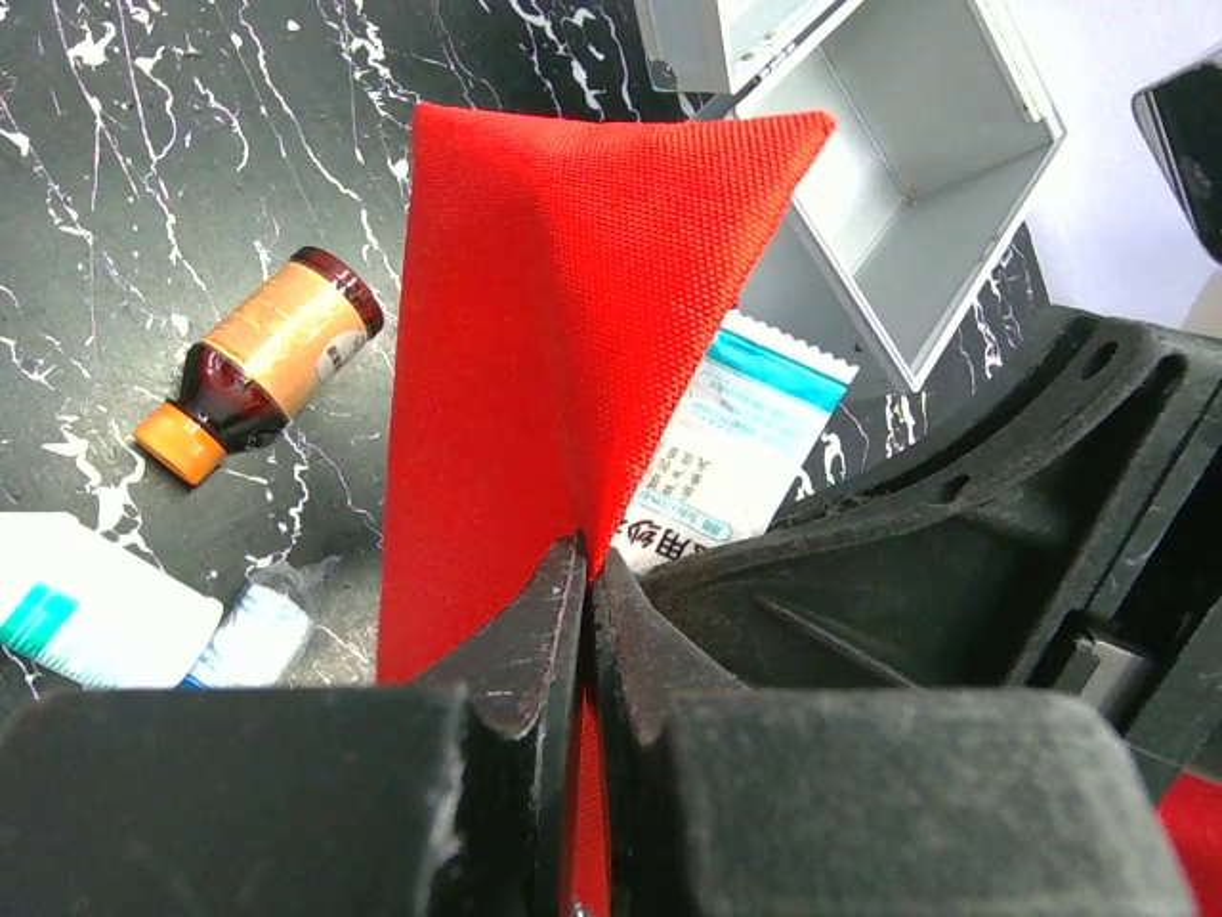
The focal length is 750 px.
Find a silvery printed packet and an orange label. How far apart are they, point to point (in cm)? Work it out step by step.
Silvery printed packet: pixel (760, 396), depth ≈ 15.7 cm
Orange label: pixel (294, 333), depth ≈ 28.0 cm
Difference across the image ≈ 15.2 cm
Depth difference = 28.0 − 15.7 = 12.3 cm
Straight-line distance = √(difference across the image² + depth difference²) = √(15.2² + 12.3²) = 19.6 cm
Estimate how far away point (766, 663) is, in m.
0.16
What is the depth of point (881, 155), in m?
0.54
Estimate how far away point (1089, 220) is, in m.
0.66
